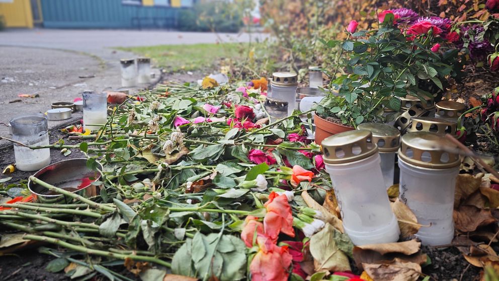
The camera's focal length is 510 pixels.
Q1. What's the camera's distance to the potted plant located at x=383, y=70? Roughly is fine.
A1. 711 millimeters

Q2. Checking: how far is the glass candle holder located at x=359, y=187 from my camera right now? Roughly is fine.
A2. 568 millimeters

Q3. which is nearer, the gold lantern lid located at x=428, y=150 or the terracotta flower pot located at x=327, y=129
A3. the gold lantern lid

